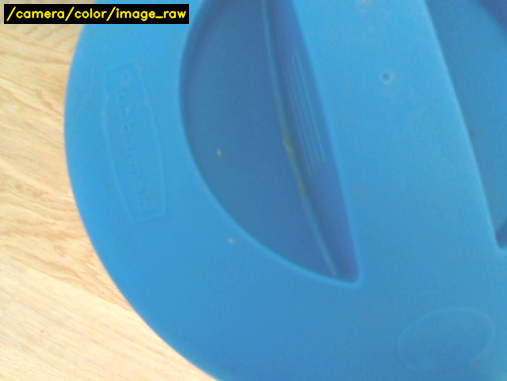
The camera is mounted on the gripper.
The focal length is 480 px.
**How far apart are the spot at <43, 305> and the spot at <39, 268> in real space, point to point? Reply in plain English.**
The Euclidean distance from the spot at <43, 305> to the spot at <39, 268> measures 2.4 cm.

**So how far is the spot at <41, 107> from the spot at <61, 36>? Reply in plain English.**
The distance of the spot at <41, 107> from the spot at <61, 36> is about 5.8 cm.

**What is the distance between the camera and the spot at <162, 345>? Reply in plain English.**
Along the camera's viewing axis, the spot at <162, 345> is 31.9 cm out.

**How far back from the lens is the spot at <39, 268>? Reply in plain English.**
The spot at <39, 268> appears at a camera distance of 32.8 cm.

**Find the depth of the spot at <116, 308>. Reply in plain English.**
The range from the camera to the spot at <116, 308> is 32.4 cm.

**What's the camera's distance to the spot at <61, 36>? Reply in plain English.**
The camera sees the spot at <61, 36> at a depth of 36.5 cm.

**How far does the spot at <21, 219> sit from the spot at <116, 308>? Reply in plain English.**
Straight-line distance, the spot at <116, 308> to the spot at <21, 219>: 9.0 cm.

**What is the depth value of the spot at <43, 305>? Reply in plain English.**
The z-distance from the camera to the spot at <43, 305> is 32.3 cm.

